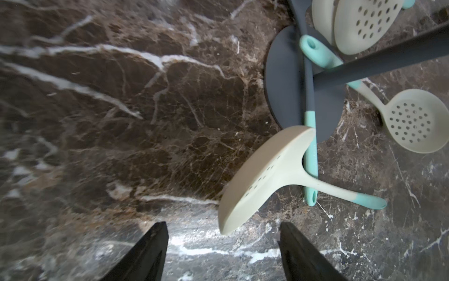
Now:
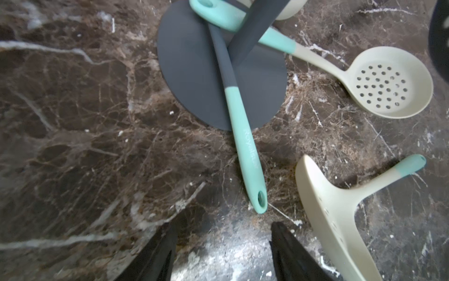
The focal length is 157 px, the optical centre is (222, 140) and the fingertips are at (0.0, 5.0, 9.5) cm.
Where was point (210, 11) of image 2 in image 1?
[313, 52]
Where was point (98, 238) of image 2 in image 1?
[220, 203]
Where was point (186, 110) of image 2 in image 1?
[276, 122]
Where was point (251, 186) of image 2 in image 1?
[312, 186]
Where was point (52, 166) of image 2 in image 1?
[199, 151]
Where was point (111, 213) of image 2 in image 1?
[228, 188]
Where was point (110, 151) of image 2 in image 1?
[230, 146]
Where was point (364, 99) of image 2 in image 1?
[394, 131]
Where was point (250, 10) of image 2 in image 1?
[347, 63]
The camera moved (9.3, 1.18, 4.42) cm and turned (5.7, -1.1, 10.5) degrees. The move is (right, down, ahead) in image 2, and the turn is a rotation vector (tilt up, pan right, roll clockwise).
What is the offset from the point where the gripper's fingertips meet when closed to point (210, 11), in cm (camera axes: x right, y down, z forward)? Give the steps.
Match in image 1: (313, 52)
Lens distortion: small
With the camera's turn undone = (313, 52) rotated by (-5.7, 1.1, -10.5) degrees = (297, 56)
Parallax in x = 297 - 210 = 87 px
Pixels from centre = 297 - 222 = 75 px
Depth = (focal length * move right - pixels from centre * move ahead) / parallax = (157 * 9.3 - 75 * 4.42) / 87 = (1460.1 - 331.5) / 87 = 1128.6 / 87 = 13.0 cm
Right of the camera: about -1.0 cm
Down from the camera: about -10.0 cm
From the fingertips = (right, down, depth) - fingertips = (-1.0, -10.0, 13.0) - (0.0, 5.0, 9.5) = (-1.0, -15.0, 3.5) cm
Would the fingertips close on that exact spot? no
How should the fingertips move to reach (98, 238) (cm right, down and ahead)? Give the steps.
Match in image 1: (220, 203)
Lens distortion: small
With the camera's turn undone = (220, 203) rotated by (-5.7, 1.1, -10.5) degrees = (237, 221)
Parallax in x = 237 - 98 = 139 px
Pixels from centre = 237 - 222 = 15 px
Depth = (focal length * move right - pixels from centre * move ahead) / parallax = (157 * 9.3 - 15 * 4.42) / 139 = (1460.1 - 66.3) / 139 = 1393.8 / 139 = 10.0 cm
Right of the camera: about -7.9 cm
Down from the camera: about 5.9 cm
From the fingertips = (right, down, depth) - fingertips = (-7.9, 5.9, 10.0) - (0.0, 5.0, 9.5) = (-7.9, 0.9, 0.5) cm
Would the fingertips close on that exact spot? no
